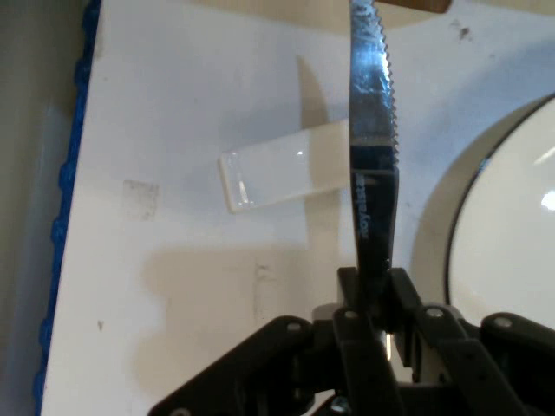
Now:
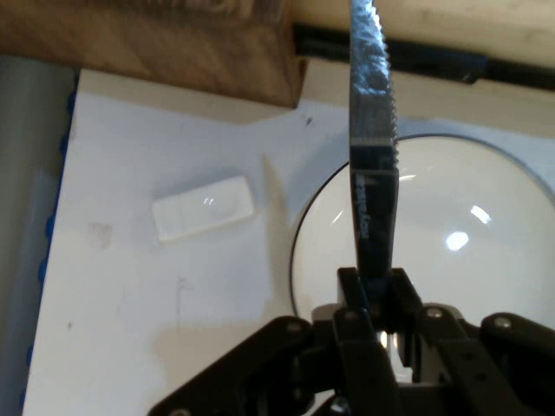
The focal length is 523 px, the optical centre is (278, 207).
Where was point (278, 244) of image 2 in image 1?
[408, 222]
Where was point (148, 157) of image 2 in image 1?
[211, 85]
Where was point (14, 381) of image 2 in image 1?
[25, 355]
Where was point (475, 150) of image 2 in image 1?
out of view
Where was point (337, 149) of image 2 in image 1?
[508, 76]
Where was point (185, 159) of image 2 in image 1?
[266, 90]
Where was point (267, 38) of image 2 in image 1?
out of view
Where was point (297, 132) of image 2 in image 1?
[444, 48]
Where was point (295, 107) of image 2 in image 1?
[444, 11]
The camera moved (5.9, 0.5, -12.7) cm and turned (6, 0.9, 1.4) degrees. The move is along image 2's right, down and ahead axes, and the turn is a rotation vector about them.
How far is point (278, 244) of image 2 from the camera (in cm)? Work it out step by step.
In image 1: (408, 222)
Lens distortion: small
With the camera's turn undone = (408, 222) rotated by (-6, -0.9, -1.4) degrees = (401, 274)
Parallax in x = 401 - 278 = 123 px
Pixels from centre = 401 - 278 = 123 px
Depth = (focal length · move right - pixels from centre · move ahead) / parallax = (523 · 5.9 - 123 · (-12.7)) / 123 = (3085.7 - (-1562.1)) / 123 = 4647.8 / 123 = 37.8 cm
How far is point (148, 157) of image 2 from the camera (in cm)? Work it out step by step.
In image 1: (211, 85)
Lens distortion: small
With the camera's turn undone = (211, 85) rotated by (-6, -0.9, -1.4) degrees = (202, 143)
Parallax in x = 202 - 148 = 54 px
Pixels from centre = 202 - 278 = -76 px
Depth = (focal length · move right - pixels from centre · move ahead) / parallax = (523 · 5.9 - (-76) · (-12.7)) / 54 = (3085.7 - 965.2) / 54 = 2120.5 / 54 = 39.3 cm
